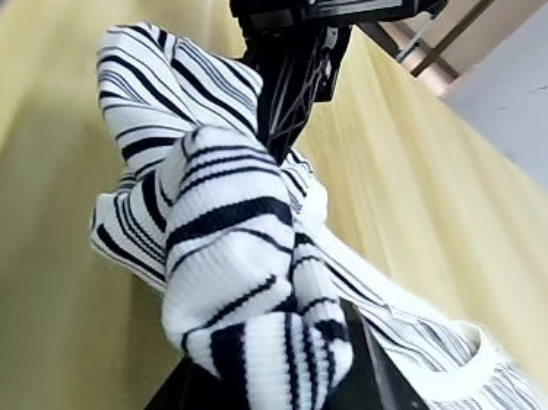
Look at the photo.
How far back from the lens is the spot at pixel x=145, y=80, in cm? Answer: 16.6 centimeters
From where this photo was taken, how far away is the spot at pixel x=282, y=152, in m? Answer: 0.221 meters
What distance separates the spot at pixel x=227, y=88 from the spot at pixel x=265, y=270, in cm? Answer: 14.1 centimeters
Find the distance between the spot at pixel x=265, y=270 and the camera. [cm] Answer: 6.0 centimeters
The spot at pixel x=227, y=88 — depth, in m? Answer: 0.188 meters
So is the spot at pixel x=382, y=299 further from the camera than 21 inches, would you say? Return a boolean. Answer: false
